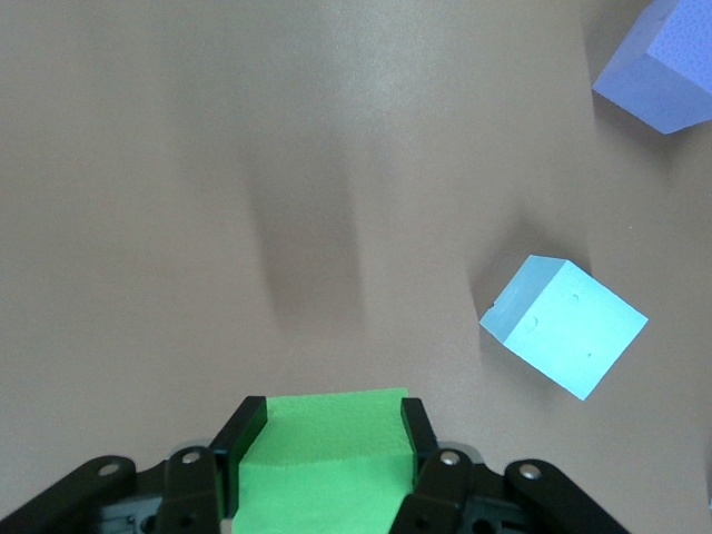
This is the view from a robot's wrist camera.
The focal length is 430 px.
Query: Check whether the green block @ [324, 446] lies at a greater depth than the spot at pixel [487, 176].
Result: no
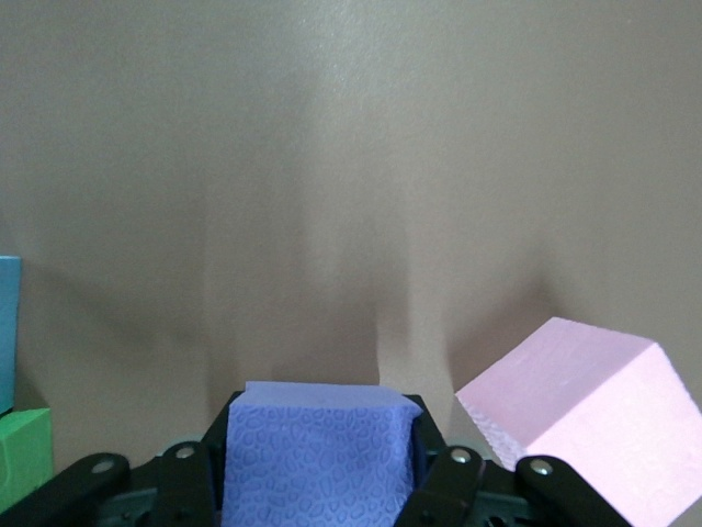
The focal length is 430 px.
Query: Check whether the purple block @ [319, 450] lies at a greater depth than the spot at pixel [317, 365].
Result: no
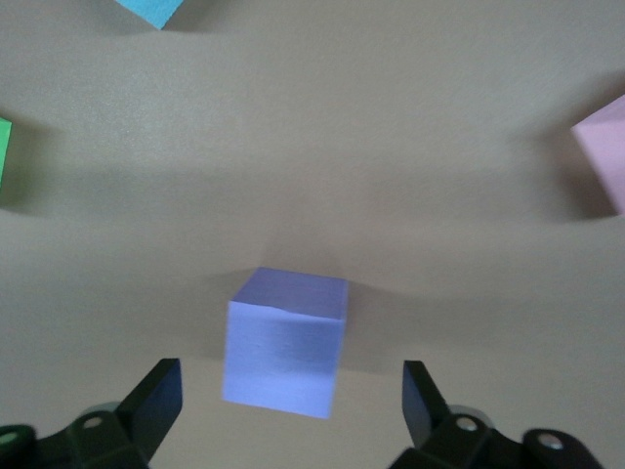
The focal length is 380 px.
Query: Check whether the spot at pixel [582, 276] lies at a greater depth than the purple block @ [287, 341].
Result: yes
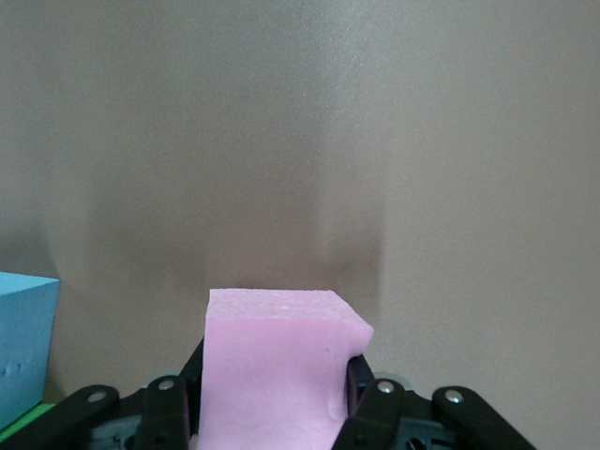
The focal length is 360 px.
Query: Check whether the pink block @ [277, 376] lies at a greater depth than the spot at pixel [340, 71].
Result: no
